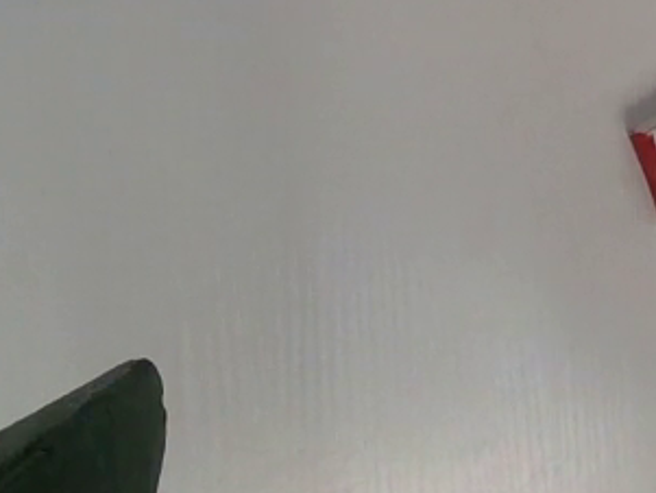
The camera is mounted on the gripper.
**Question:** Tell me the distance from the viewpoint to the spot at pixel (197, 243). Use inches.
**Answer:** 10.1

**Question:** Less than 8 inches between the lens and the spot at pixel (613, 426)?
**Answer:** No

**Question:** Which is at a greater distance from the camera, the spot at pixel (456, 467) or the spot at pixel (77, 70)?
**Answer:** spot at pixel (456, 467)

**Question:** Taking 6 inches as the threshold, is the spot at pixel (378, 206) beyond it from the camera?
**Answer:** Yes

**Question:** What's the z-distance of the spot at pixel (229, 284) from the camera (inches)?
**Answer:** 10.3

